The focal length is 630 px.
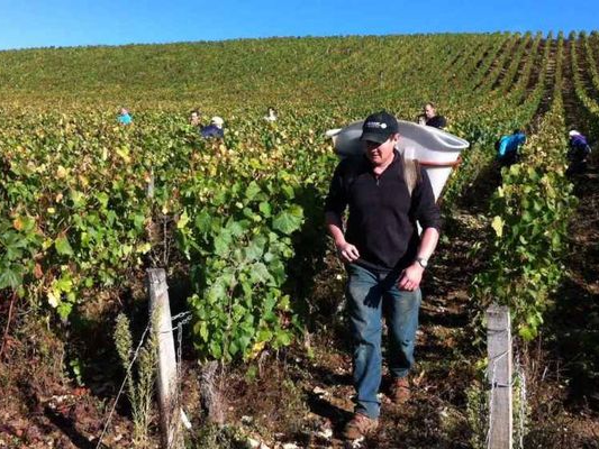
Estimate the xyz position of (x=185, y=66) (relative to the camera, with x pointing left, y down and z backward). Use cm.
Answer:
(1025, -1426, -5652)

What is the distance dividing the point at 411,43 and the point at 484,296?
60138mm

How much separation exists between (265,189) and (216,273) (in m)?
0.82

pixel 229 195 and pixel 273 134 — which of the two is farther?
pixel 273 134

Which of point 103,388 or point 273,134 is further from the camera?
point 273,134

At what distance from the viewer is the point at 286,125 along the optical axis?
14583mm

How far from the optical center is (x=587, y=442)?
3426 millimetres

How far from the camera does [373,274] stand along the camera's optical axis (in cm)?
363

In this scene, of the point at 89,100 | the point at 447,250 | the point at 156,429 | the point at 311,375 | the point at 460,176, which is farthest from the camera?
the point at 89,100

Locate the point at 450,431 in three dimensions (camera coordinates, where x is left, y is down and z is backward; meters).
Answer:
(-0.85, 1.17, -3.55)

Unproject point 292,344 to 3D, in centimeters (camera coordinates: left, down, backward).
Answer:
(5, 94, -491)

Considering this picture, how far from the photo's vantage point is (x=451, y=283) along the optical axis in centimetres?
662

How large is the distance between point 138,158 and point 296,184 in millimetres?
3306

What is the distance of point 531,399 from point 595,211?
7.21m

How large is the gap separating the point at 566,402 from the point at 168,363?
102 inches

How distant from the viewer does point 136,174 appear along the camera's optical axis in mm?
6042

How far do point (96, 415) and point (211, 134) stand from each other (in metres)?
6.86

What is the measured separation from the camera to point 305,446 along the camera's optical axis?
3.59m

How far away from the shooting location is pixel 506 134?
16716 millimetres

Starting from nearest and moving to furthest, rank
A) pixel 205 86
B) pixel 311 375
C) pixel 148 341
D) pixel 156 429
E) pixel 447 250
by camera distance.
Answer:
pixel 148 341 < pixel 156 429 < pixel 311 375 < pixel 447 250 < pixel 205 86

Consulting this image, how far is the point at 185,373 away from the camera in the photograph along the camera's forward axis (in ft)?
13.7

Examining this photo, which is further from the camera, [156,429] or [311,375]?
[311,375]

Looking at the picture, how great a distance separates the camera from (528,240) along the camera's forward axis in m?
4.89
